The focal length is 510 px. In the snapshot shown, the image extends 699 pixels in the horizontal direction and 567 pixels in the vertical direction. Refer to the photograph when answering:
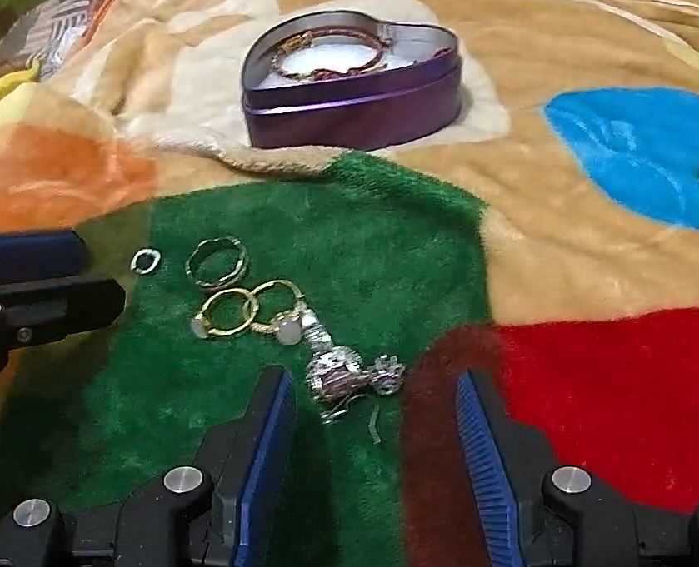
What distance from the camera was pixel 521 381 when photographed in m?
0.130

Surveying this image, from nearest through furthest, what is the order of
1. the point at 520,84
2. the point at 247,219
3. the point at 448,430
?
the point at 448,430 < the point at 247,219 < the point at 520,84

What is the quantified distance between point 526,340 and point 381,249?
5.8 cm

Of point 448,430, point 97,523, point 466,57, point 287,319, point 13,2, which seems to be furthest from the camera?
point 13,2

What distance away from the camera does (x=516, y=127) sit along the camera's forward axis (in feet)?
0.691

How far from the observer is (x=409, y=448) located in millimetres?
125

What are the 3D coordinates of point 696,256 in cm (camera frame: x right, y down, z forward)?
(11.6, -0.8, 14.4)

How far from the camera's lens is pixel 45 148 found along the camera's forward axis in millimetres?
219

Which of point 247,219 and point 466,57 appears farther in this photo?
point 466,57

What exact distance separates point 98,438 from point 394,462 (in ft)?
0.277

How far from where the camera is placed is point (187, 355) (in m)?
0.152

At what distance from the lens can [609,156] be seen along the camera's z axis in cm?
18.7

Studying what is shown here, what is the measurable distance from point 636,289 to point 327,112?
5.15 inches

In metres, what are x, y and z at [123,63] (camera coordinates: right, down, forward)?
(-0.152, -0.144, 0.297)

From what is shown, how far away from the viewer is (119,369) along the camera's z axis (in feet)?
0.489

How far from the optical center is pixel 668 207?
0.536 feet

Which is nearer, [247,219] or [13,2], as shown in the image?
[247,219]

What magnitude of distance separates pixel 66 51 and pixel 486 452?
0.787m

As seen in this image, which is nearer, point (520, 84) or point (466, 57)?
point (520, 84)

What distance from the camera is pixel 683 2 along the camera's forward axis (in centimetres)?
42.3

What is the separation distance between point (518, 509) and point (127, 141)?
0.790 ft

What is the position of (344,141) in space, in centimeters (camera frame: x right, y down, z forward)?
(-0.2, -5.8, 20.4)

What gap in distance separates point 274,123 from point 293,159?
19mm
